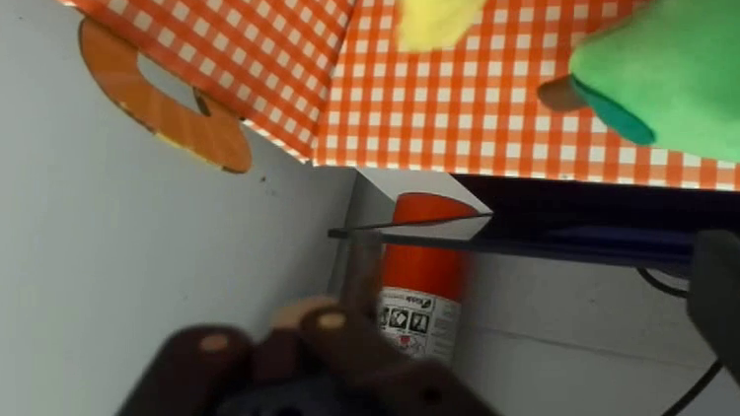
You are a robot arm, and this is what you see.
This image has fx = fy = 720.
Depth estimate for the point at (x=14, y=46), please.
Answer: 44.1 centimetres
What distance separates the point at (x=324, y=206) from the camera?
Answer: 77.7 centimetres
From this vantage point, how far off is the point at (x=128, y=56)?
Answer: 23.6 centimetres
